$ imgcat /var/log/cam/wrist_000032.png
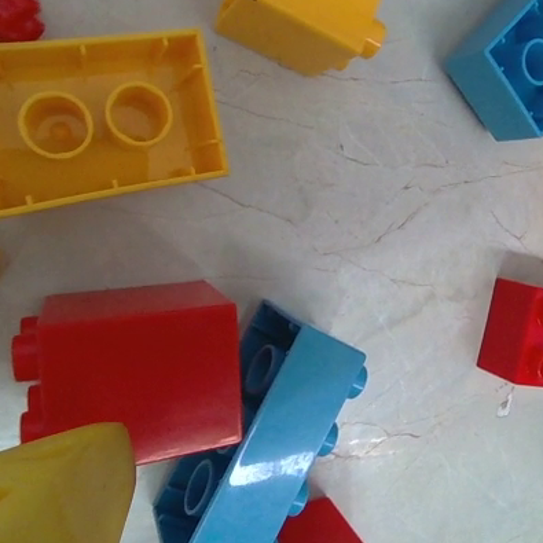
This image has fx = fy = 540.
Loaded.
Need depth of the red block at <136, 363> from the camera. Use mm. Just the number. 107
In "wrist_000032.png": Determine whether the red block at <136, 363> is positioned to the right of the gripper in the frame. nope
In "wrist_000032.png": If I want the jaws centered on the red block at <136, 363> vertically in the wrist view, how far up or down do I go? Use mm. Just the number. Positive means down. -5
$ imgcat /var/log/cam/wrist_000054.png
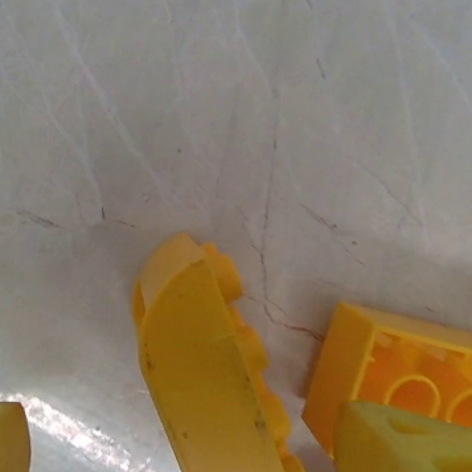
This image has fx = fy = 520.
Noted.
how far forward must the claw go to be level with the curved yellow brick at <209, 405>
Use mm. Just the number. 7
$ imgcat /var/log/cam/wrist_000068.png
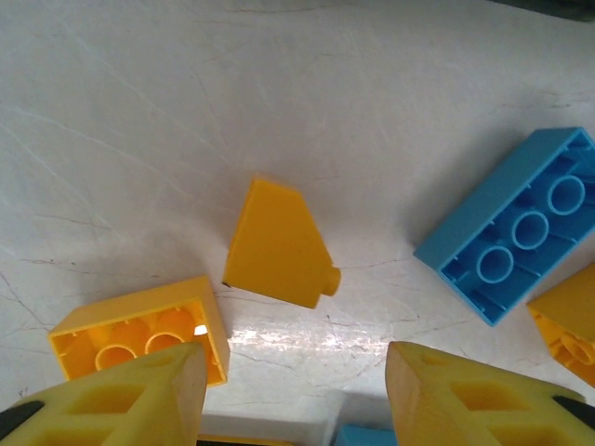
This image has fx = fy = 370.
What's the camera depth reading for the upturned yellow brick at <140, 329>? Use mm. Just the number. 115
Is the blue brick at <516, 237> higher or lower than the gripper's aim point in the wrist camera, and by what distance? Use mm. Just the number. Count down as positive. -14
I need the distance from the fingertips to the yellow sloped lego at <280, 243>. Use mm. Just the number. 31
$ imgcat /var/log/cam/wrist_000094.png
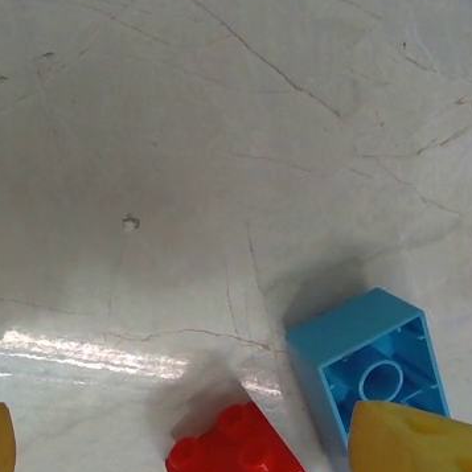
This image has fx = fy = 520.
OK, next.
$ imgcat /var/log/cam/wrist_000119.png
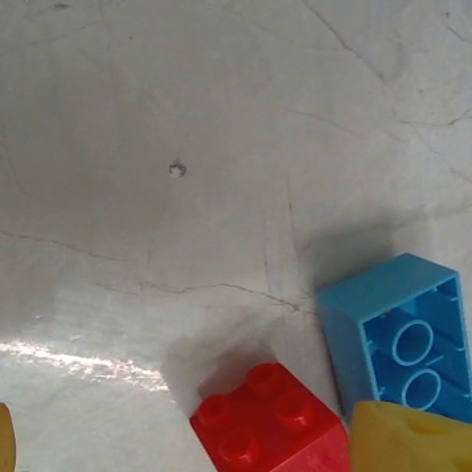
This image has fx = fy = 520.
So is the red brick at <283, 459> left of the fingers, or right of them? right
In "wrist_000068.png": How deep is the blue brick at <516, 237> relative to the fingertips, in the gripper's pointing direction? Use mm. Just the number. 42
